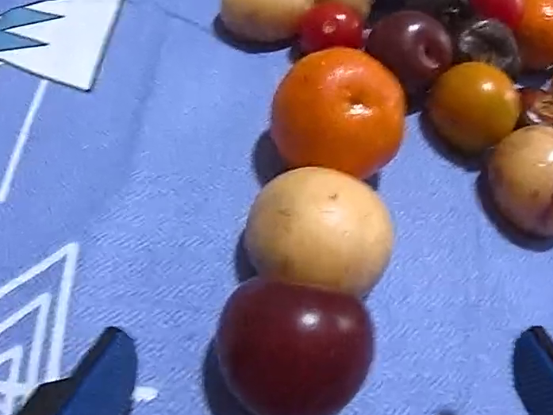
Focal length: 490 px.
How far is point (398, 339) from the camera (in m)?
0.15
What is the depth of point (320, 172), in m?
0.14
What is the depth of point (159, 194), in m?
0.16
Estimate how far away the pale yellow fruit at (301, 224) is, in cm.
14.0
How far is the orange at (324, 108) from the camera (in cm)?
16.5
